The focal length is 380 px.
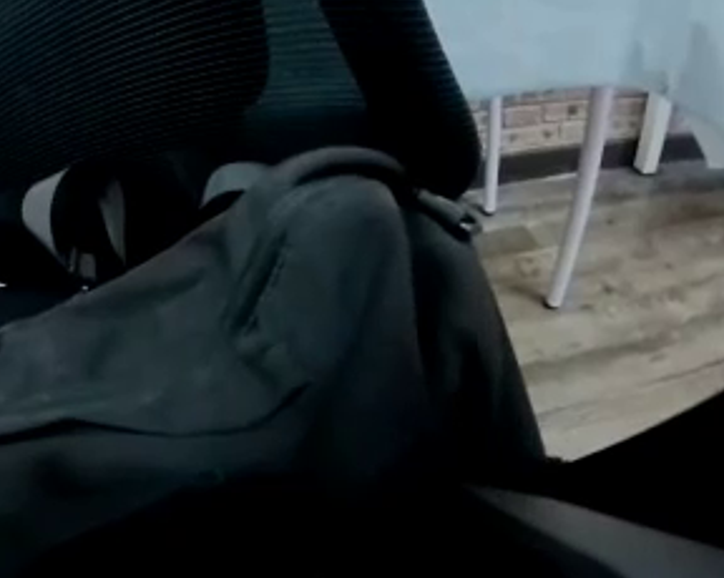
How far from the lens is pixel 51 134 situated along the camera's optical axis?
6.70 inches

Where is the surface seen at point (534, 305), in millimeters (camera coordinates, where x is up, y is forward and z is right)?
(-32, 745, 349)

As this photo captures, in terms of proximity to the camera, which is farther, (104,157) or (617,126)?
(617,126)

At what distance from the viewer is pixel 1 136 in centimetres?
16.7

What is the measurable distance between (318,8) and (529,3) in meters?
0.245

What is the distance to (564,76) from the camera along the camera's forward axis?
12.81 inches

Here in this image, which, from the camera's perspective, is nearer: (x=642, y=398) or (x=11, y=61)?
(x=11, y=61)

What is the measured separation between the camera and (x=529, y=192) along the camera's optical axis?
1024mm

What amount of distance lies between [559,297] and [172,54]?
0.753 metres

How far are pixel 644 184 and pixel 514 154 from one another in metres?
0.426

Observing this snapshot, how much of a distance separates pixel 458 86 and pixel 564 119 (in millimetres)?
1048

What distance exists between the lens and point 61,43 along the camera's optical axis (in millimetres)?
141

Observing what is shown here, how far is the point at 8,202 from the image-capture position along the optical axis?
0.198 m

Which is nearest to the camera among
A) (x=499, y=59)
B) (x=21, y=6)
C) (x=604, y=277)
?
(x=21, y=6)

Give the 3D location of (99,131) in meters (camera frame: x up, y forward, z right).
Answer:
(0.089, 0.174, -0.143)

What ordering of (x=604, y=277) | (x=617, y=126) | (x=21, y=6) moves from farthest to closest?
(x=617, y=126) > (x=604, y=277) > (x=21, y=6)

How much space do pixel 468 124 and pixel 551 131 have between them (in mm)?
1023

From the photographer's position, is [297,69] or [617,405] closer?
[297,69]

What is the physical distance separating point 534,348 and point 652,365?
22.9 centimetres

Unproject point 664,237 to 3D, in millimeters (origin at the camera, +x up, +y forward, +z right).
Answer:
(133, 841, 771)

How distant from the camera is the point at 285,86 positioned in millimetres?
171

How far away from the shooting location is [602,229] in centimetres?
88.1

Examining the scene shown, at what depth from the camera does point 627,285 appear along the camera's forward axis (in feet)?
2.460
